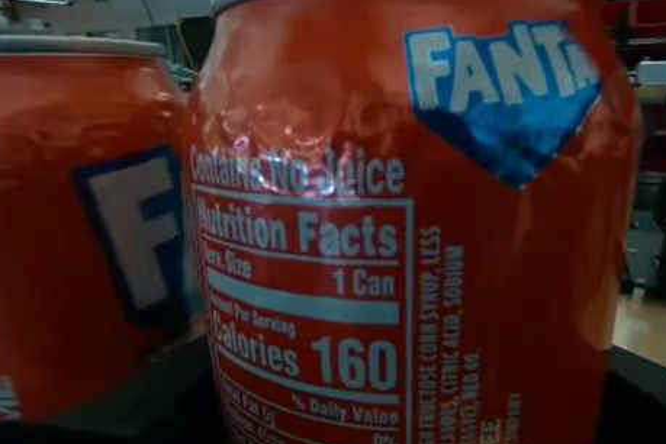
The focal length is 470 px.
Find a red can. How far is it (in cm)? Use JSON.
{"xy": [412, 128], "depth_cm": 5.2}
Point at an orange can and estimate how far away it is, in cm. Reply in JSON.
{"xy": [38, 192], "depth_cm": 9.6}
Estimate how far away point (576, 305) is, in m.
0.063
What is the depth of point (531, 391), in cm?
6.4
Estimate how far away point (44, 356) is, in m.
0.110
